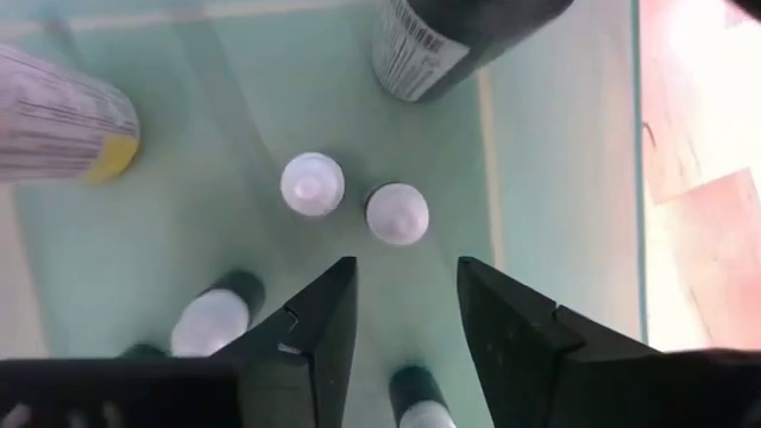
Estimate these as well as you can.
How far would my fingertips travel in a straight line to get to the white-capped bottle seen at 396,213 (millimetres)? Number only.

20

